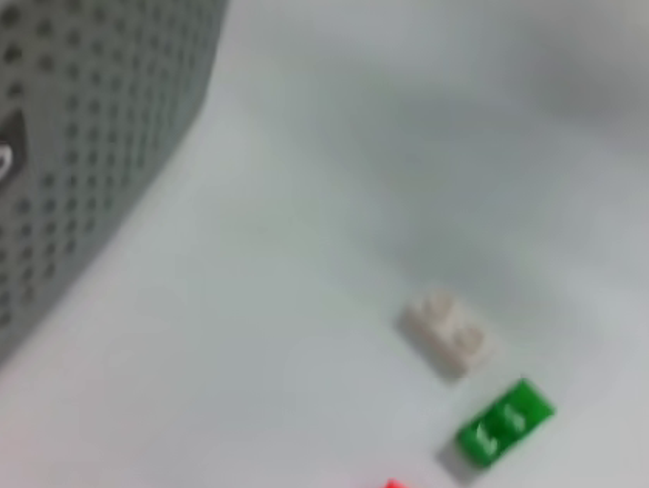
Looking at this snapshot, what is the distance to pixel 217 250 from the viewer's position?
33.4 centimetres

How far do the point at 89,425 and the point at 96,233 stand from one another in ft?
0.196

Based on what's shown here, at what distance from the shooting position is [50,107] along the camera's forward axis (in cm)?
21.9

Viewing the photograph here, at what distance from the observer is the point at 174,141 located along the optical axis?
0.335 meters

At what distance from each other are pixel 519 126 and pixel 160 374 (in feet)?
0.648

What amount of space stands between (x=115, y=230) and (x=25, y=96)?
118 mm

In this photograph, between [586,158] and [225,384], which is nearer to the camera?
[225,384]

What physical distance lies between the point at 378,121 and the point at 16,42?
218 millimetres

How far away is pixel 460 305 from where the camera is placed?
337 mm

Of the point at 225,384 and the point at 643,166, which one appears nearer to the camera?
the point at 225,384

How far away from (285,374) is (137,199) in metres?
0.079

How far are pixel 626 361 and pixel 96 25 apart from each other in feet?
0.752

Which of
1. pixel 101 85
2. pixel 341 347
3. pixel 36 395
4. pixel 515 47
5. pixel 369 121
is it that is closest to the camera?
pixel 101 85

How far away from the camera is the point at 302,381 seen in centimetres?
31.2

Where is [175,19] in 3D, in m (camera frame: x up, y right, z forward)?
(0.064, -0.043, 0.272)

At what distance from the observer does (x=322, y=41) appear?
411 mm

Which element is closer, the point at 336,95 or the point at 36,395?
the point at 36,395

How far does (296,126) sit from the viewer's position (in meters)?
0.378

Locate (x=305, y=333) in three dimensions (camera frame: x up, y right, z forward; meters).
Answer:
(-0.031, -0.006, 0.323)

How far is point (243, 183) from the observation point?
0.355 m

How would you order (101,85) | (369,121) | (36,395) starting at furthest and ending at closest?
(369,121), (36,395), (101,85)

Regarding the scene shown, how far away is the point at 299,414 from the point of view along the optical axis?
305 millimetres

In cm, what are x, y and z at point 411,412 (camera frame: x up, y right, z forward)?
(-5.7, 2.9, 31.6)
